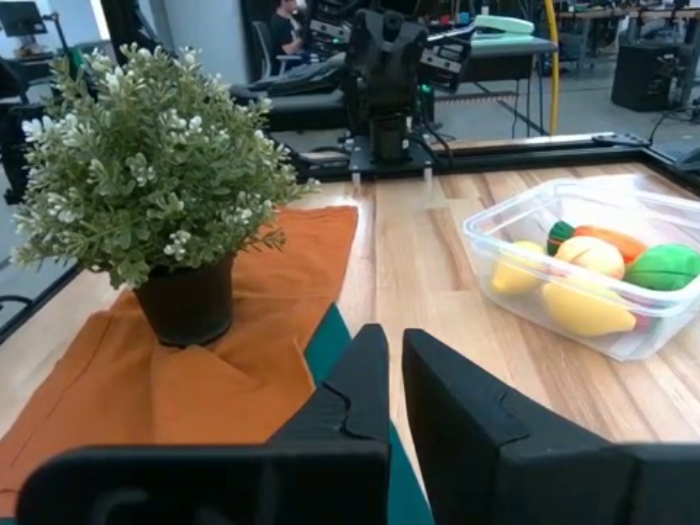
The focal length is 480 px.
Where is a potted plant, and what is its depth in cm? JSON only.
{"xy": [162, 181], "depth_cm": 26.7}
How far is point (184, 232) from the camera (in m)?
0.27
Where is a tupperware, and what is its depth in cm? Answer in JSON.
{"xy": [661, 219], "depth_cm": 41.0}
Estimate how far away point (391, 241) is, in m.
0.53
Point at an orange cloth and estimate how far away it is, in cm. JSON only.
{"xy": [136, 393], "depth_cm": 33.0}
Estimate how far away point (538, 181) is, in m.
0.67
